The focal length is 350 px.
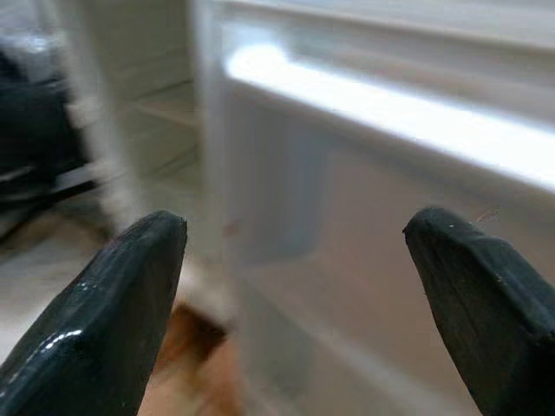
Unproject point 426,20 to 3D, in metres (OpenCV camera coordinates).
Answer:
(0.067, -0.083, 0.159)

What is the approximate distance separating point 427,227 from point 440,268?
0.01 metres

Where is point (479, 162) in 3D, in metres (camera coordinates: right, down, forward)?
(0.085, -0.017, 0.148)

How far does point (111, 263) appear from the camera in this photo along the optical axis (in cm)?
6.8

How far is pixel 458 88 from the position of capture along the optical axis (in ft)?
0.50

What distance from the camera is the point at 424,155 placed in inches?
6.61

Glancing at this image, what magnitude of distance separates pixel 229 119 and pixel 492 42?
17.6 cm

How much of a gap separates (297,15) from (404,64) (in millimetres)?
71

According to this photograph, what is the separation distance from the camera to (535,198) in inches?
5.36

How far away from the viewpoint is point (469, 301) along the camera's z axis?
0.07 metres

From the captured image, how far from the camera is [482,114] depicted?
0.15m

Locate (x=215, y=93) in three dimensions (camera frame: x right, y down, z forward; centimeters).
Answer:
(-4.6, -7.9, 25.3)

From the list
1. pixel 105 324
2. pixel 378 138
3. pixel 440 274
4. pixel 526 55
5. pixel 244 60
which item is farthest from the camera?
pixel 244 60

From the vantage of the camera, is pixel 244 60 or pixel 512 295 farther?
pixel 244 60

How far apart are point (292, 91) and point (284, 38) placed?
3.1cm

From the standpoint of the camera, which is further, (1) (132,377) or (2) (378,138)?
(2) (378,138)

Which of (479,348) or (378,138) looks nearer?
(479,348)

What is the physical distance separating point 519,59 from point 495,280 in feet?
0.38

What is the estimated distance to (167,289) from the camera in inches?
3.48

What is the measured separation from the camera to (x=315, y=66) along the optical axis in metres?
0.20

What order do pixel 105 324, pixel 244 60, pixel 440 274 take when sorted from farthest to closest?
pixel 244 60 → pixel 440 274 → pixel 105 324

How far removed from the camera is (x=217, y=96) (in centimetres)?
25.5

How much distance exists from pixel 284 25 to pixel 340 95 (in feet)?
0.19
